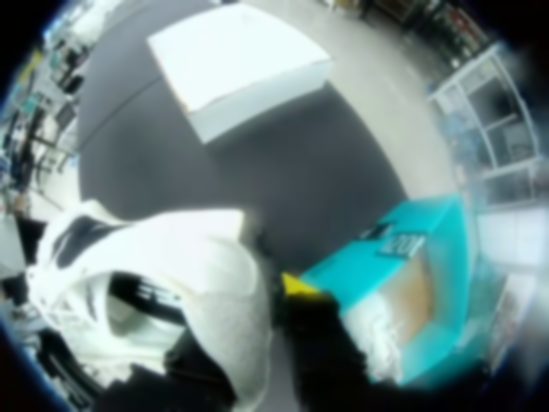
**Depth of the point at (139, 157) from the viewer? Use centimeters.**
That's 30.2 centimeters.

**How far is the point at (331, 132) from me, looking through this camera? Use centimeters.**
Estimated at 32.6 centimeters.

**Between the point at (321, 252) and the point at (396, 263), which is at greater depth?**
Farther: the point at (321, 252)

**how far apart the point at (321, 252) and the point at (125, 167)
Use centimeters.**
Approximately 43.9 centimeters.

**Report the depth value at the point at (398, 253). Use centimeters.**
16.9 centimeters.

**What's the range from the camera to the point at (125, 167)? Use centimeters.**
The point at (125, 167) sits about 29.9 centimeters away.

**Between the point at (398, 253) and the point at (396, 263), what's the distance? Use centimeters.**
Around 1.9 centimeters.

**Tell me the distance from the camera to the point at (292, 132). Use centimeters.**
Roughly 32.1 centimeters from the viewpoint.

